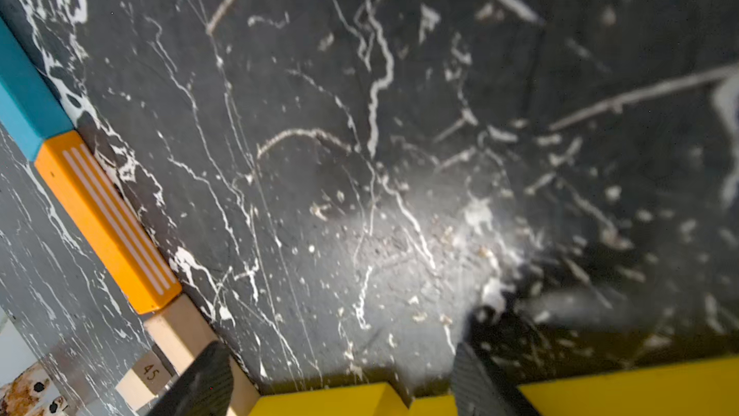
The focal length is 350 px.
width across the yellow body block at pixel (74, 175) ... 3 cm.
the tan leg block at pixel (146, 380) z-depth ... 23 cm.
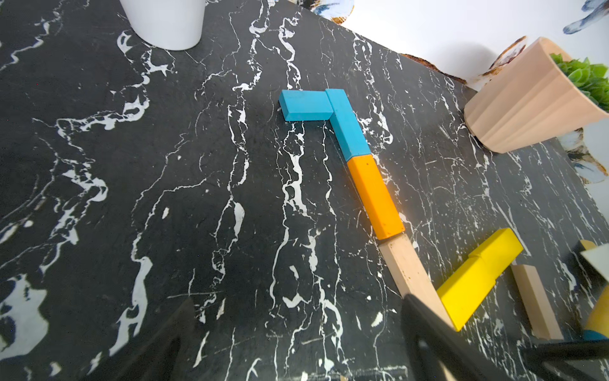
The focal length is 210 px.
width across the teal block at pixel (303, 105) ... 3 cm.
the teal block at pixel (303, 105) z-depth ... 24 cm.
